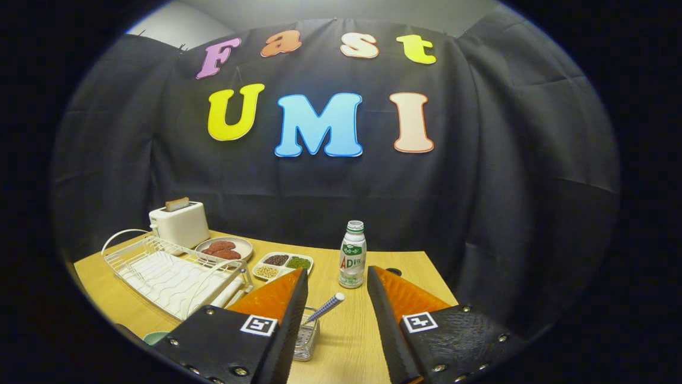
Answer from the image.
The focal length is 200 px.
In terms of distance to the camera, which is greater: the spoon at x=326, y=308 or the wooden table at x=345, y=334?
Answer:
wooden table
What's the range from the camera to point x=192, y=161? [m]
Answer:
0.714
Measure the straight-line distance from the spoon at x=326, y=308 to the wooden table at x=345, y=334. [m]
Answer:
0.160
Could you estimate how far point x=468, y=255 is from the camera? [m]
Answer:
0.639
Depth estimate for point x=358, y=134, please. [m]
Answer:
0.707
What depth does the camera see point x=434, y=163 at? [m]
Answer:
0.699
Say whether point x=213, y=221 is located less than 0.52 meters from the camera that shot this. (yes/no)
Answer:
no
